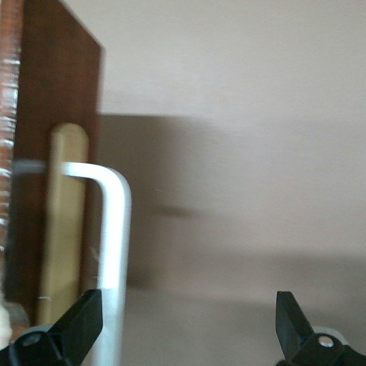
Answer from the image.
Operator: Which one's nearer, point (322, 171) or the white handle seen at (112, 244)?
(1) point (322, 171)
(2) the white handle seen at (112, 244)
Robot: (2)
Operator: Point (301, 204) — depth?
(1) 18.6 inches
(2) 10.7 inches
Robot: (2)
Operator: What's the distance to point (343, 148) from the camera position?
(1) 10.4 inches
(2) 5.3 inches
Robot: (1)
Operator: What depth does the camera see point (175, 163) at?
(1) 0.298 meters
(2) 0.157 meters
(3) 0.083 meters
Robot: (1)
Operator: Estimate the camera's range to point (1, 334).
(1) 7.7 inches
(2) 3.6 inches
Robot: (1)
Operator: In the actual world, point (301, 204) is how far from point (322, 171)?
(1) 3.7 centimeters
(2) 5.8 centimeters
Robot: (1)
